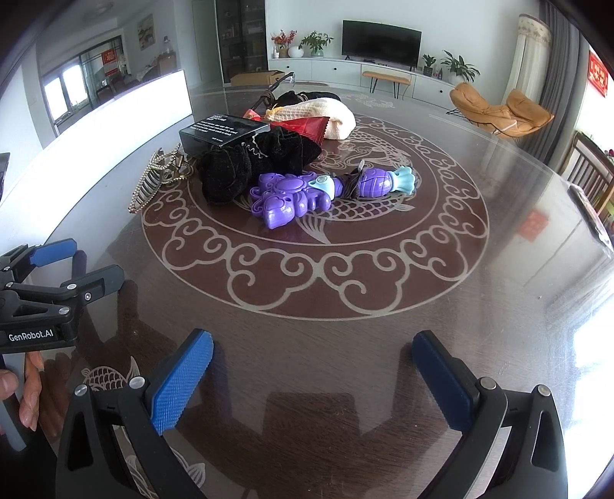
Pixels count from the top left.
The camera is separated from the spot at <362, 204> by 17.6 centimetres.
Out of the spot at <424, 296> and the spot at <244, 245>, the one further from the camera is the spot at <244, 245>.
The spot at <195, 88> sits 298.6 centimetres from the camera.
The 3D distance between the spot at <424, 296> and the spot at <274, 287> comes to 8.9 centimetres.
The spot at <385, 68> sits 180.8 centimetres from the camera.
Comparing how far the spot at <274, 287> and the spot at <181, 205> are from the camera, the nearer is the spot at <274, 287>.
